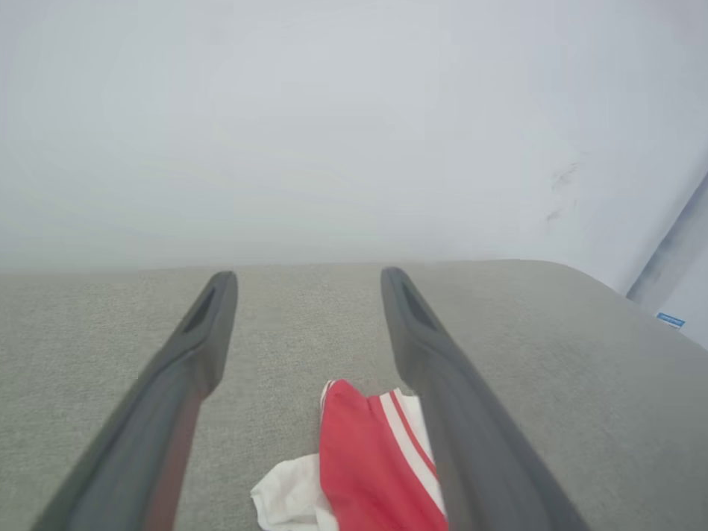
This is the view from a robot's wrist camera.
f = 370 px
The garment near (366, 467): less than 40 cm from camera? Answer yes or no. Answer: yes
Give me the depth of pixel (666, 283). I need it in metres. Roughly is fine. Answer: 1.14 m
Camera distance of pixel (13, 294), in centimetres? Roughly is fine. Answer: 32 cm
